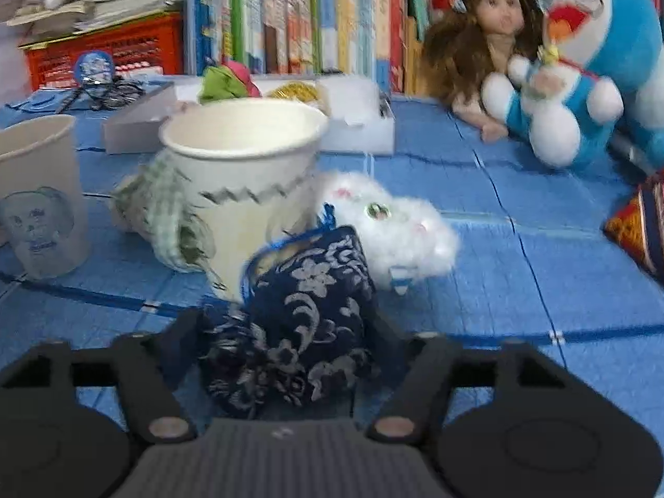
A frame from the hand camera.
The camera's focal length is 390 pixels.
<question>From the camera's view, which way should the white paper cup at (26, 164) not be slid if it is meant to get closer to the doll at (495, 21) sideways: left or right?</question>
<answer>left</answer>
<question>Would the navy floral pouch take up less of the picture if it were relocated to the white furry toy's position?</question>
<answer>yes</answer>
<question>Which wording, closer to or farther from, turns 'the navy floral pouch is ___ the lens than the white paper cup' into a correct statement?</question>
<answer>closer to</answer>
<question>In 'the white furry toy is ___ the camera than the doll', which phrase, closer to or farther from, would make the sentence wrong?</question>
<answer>farther from</answer>
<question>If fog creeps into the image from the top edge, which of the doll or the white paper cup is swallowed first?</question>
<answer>the doll</answer>
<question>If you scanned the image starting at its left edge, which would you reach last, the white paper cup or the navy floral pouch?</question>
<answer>the navy floral pouch</answer>
